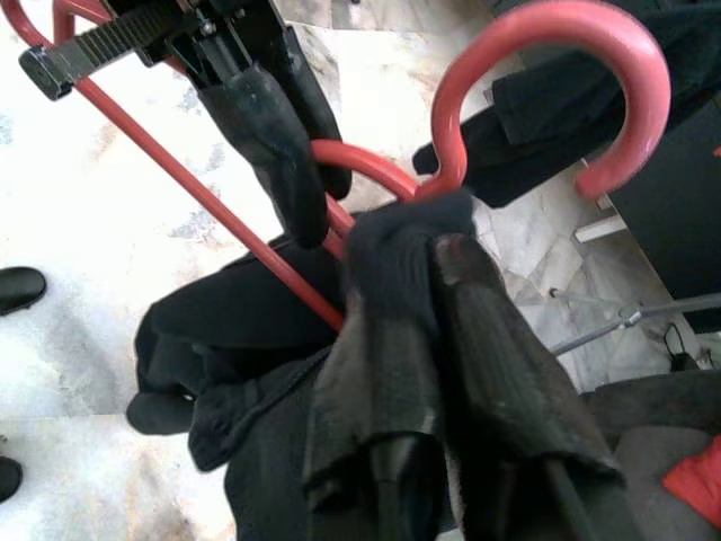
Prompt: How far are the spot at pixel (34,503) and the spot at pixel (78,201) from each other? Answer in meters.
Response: About 0.465 meters, straight-line.

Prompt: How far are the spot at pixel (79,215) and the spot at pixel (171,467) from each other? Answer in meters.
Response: About 0.447 meters, straight-line.

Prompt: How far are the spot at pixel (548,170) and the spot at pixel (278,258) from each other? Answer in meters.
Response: About 0.848 meters, straight-line.

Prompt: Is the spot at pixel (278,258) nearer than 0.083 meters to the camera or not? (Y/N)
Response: N.

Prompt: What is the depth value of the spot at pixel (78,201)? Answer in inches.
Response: I'd estimate 30.6 inches.

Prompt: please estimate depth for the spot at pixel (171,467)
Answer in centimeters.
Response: About 73.9 centimeters from the camera.

